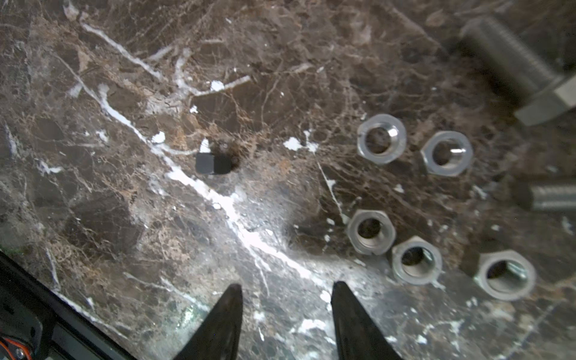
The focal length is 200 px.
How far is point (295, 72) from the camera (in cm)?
12.4
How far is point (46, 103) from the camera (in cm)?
17.2
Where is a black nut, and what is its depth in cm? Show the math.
Position in the image: (213, 164)
Edge pixels: (195, 162), (231, 165)
Size in the image = sqrt((231 - 195)**2 + (165 - 162)**2) = 36 px
Real size ~ 2.1 cm
Distance from the camera = focal length * real size / size in the image = 200 * 2.1 / 36 = 11.7 cm
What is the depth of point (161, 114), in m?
0.15
